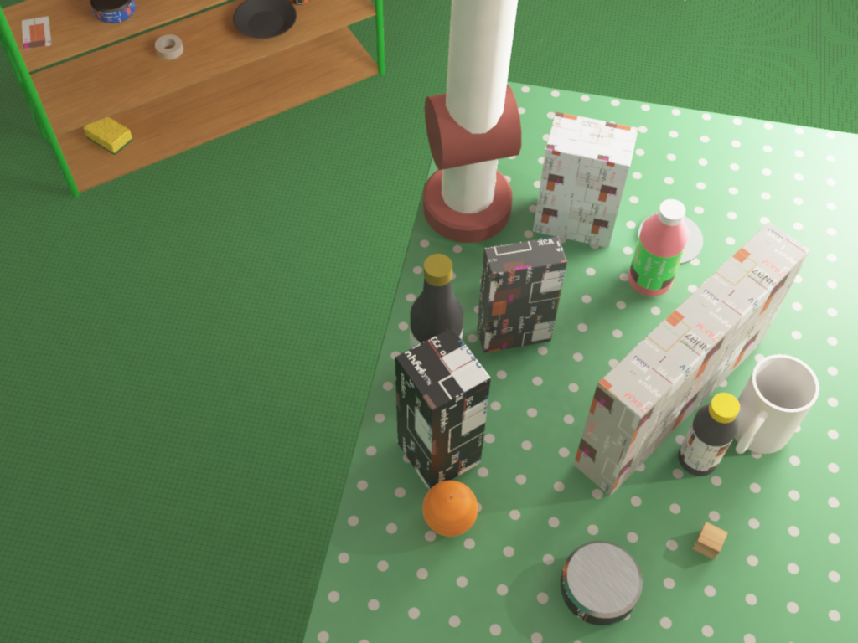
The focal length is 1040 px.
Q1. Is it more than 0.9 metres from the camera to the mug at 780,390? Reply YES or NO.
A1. YES

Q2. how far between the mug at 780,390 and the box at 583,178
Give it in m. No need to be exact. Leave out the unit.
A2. 0.3

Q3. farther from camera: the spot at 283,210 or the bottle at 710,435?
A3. spot at 283,210

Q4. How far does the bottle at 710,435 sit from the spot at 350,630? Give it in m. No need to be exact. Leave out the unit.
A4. 0.4

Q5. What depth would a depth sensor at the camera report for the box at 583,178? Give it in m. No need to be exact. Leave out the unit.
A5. 1.3

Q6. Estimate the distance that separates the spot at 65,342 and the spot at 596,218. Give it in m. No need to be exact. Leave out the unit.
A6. 1.3

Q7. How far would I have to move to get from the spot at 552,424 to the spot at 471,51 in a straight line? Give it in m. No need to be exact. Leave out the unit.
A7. 0.4

